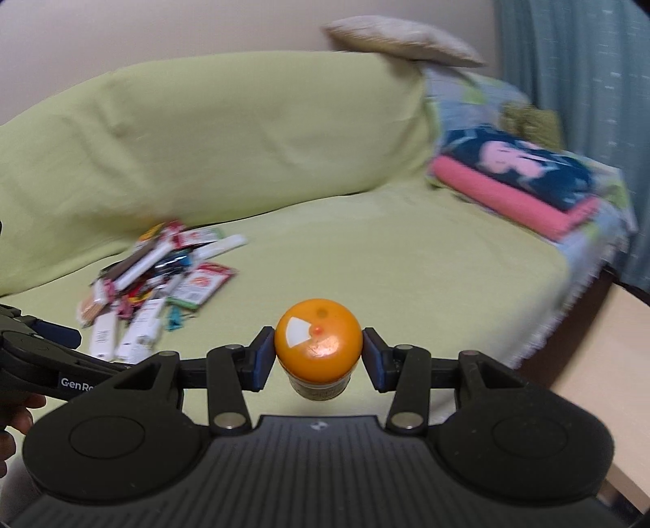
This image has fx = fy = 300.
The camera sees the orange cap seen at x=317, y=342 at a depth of 12.2 centimetres.
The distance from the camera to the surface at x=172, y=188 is 64.1 centimetres.
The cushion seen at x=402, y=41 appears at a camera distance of 67.4 centimetres.
